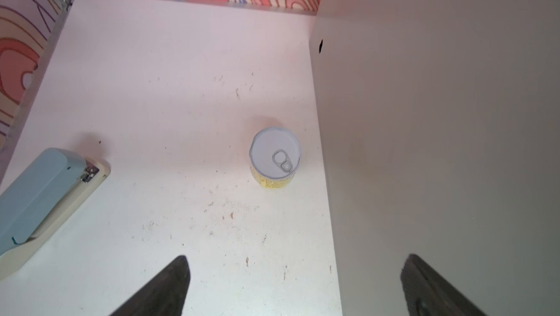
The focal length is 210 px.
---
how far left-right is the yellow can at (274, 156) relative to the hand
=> Left: 2.4 cm
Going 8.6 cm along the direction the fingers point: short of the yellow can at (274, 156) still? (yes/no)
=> Yes
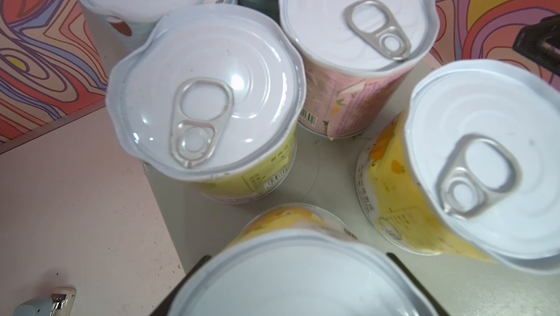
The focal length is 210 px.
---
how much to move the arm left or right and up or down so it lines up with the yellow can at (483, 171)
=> Right: 6.9 cm / up: 4.6 cm
